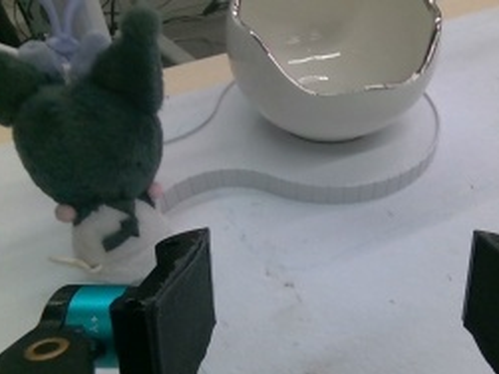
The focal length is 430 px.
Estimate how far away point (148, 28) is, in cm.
17.6
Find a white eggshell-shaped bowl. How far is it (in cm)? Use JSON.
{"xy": [331, 58], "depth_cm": 31.7}
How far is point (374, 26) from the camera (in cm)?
30.6
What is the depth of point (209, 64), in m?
0.424
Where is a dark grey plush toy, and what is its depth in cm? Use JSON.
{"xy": [82, 122], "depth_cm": 18.0}
